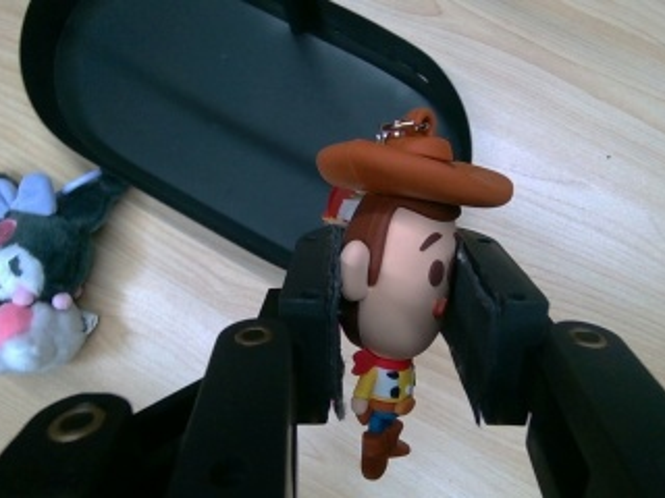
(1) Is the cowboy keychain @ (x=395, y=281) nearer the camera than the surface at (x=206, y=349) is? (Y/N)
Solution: Y
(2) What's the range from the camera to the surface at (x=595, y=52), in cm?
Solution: 28 centimetres
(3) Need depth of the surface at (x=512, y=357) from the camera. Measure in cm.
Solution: 7 centimetres
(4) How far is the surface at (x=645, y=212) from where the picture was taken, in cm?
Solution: 27 centimetres
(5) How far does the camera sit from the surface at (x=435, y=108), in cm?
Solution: 29 centimetres
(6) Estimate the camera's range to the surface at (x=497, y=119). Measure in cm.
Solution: 28 centimetres
